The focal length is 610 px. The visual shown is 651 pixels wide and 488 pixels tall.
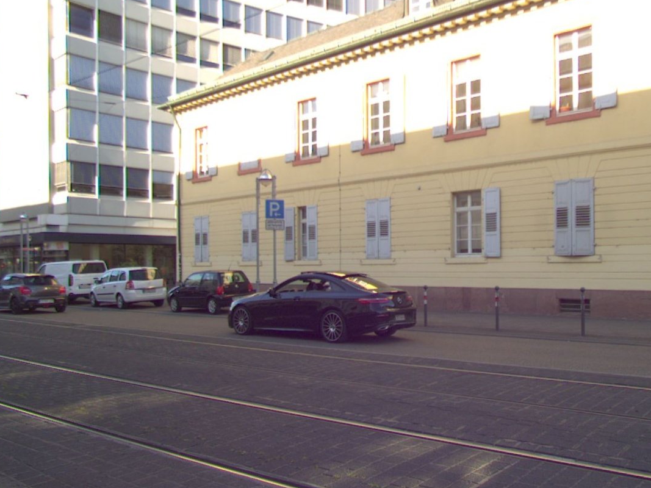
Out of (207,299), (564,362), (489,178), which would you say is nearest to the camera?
(564,362)

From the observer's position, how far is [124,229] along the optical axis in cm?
4152

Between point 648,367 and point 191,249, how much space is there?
23.2 metres

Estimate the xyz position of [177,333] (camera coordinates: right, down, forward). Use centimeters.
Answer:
(-360, 218, 1543)

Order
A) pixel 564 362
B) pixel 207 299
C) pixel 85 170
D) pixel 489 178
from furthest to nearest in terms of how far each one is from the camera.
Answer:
pixel 85 170
pixel 207 299
pixel 489 178
pixel 564 362

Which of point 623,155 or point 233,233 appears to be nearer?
point 623,155

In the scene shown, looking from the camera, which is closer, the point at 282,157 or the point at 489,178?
the point at 489,178

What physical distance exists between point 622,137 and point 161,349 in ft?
39.8

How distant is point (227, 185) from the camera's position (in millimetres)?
27078

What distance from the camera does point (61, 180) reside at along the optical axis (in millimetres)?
40436

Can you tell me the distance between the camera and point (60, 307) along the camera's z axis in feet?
75.9

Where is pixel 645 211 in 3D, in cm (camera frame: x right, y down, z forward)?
(807, -79, 1469)

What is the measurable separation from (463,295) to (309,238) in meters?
7.12

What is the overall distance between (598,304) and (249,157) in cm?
1567

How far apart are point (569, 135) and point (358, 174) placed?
7767 millimetres

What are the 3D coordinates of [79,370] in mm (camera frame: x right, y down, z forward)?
(-3511, 1783, 9131)

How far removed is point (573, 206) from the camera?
15850mm

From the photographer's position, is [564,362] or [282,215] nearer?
[564,362]

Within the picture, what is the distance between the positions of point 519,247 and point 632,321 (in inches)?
149

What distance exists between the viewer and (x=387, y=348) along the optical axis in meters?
11.5

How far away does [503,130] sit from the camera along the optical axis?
17.6 meters

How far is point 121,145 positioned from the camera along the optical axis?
1638 inches

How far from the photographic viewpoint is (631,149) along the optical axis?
49.0ft
